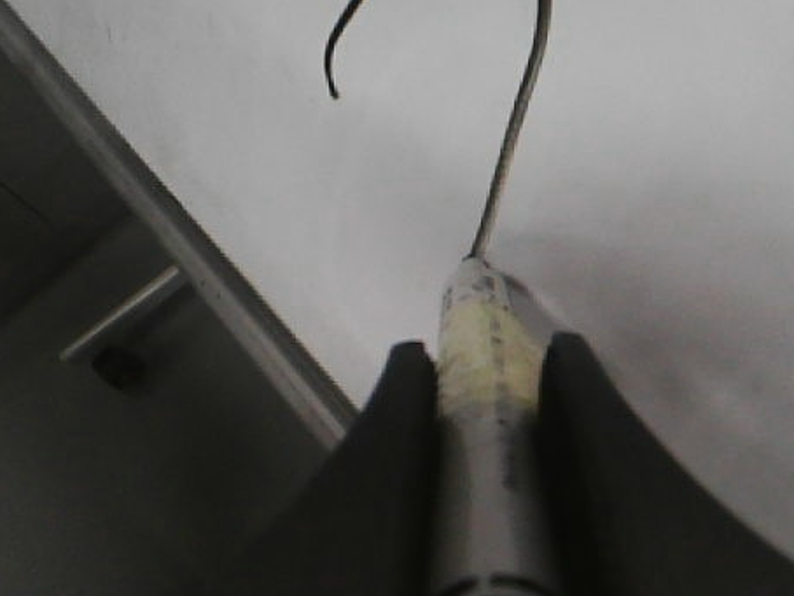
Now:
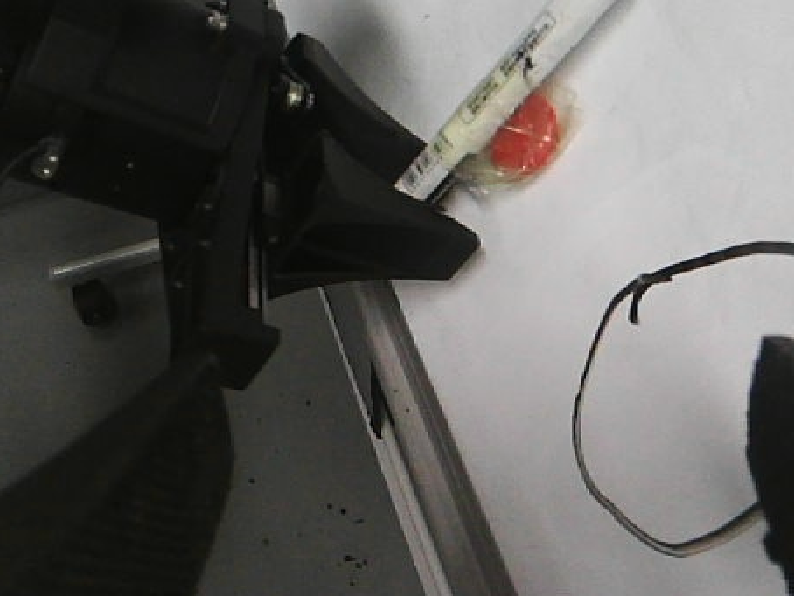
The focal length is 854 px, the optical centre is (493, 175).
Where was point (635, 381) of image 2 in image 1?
[359, 154]
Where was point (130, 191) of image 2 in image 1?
moved
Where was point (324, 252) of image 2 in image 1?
moved
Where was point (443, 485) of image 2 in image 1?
[268, 348]
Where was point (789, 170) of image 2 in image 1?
out of view
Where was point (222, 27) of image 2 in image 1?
moved
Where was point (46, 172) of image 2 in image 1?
moved
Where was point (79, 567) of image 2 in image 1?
on the gripper
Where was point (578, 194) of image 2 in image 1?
out of view
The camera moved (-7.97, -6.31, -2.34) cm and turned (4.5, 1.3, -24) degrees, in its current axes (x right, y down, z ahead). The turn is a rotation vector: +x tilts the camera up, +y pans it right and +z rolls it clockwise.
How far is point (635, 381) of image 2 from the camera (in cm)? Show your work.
In image 1: (359, 154)
Lens distortion: small
Without the rotation = (359, 154) rotated by (-4.5, -1.3, 24) degrees = (346, 162)
Disparity in x = 346 - 635 = -289 px
Pixels from centre = 346 - 493 = -147 px
Depth = (focal length × move right - pixels from centre × move ahead) / disparity = (854 × (-7.97) - (-147) × (-2.34)) / (-289) = (-6806.38 - 343.98) / (-289) = -7150.36 / (-289) = 24.7 cm
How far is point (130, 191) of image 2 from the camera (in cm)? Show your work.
In image 1: it moved, so can't triangulate
Depth ≈ 23.4 cm
